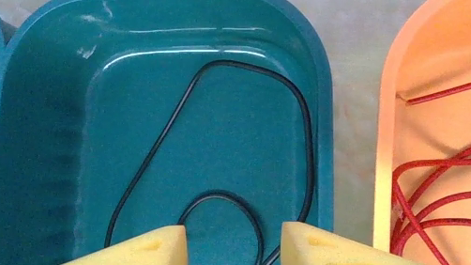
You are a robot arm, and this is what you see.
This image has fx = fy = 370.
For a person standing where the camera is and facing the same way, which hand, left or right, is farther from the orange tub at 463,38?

Left

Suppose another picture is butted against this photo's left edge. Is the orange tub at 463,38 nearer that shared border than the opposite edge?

No

